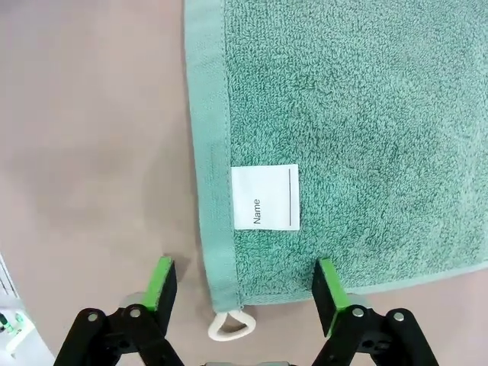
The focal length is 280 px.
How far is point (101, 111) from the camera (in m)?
0.12
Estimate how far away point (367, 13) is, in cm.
10.5
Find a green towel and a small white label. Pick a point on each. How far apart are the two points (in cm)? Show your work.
Green towel: pixel (363, 93), depth ≈ 11.7 cm
Small white label: pixel (264, 190), depth ≈ 13.1 cm
Difference across the image ≈ 6.5 cm
Depth difference = 13.1 - 11.7 = 1.4 cm
Total distance = √(difference across the image² + depth difference²) = √(6.5² + 1.4²) = 6.6 cm
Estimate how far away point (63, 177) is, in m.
0.13
